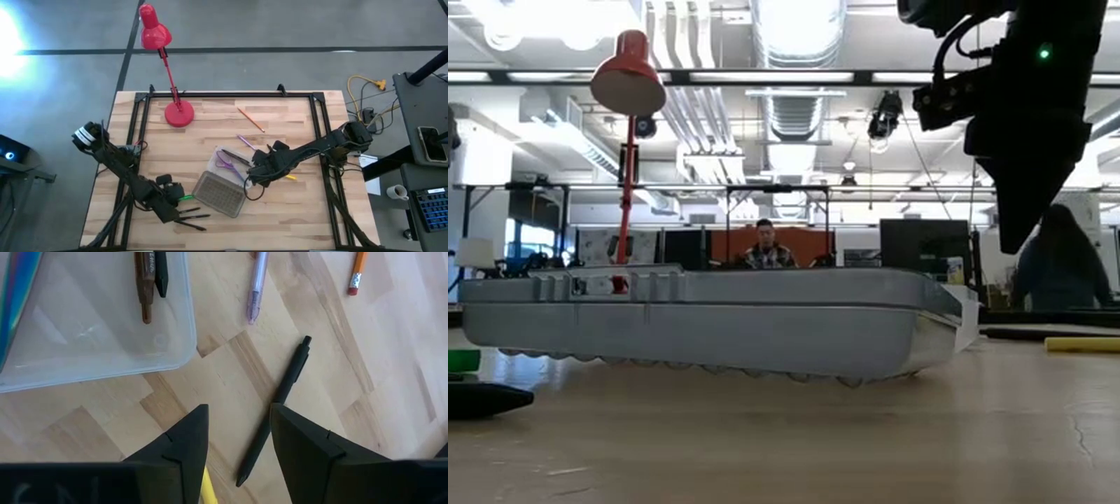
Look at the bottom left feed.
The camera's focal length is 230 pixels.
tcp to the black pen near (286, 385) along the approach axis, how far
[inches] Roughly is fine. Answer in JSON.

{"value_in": 4}

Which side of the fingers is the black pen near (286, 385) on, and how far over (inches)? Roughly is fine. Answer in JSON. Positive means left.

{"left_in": -2}

